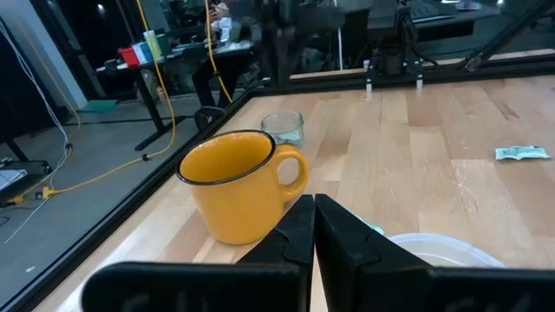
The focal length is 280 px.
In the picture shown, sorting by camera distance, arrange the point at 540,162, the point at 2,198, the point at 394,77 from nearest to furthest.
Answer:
the point at 540,162 < the point at 394,77 < the point at 2,198

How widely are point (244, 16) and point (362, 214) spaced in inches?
11.28

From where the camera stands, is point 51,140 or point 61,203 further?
point 51,140

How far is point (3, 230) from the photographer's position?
2086 mm

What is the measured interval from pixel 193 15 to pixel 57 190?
7.724 ft

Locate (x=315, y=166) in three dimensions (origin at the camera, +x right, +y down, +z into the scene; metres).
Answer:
(0.054, 0.011, 0.431)

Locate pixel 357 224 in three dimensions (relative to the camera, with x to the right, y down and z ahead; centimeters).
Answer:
(2.2, 1.8, 7.8)

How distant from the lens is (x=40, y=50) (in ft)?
12.778

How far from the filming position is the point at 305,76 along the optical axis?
83.9 centimetres

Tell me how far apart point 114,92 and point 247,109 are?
4.872 meters

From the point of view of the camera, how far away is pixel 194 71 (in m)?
2.863

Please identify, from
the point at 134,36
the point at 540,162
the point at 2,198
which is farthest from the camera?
the point at 134,36

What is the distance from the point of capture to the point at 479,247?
262 mm

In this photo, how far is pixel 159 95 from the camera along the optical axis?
3.705 m

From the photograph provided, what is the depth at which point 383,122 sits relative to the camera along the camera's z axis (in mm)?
512

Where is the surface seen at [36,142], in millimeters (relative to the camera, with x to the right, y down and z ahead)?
(-3283, -231, 3748)

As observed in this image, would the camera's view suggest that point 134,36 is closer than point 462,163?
No

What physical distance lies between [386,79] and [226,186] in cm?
52.2

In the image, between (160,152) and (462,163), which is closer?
(462,163)

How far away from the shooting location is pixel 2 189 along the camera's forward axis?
8.173ft

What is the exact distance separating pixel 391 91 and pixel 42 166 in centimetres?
352.5

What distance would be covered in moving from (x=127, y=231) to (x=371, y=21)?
1.952ft

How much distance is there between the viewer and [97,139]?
11.293 ft
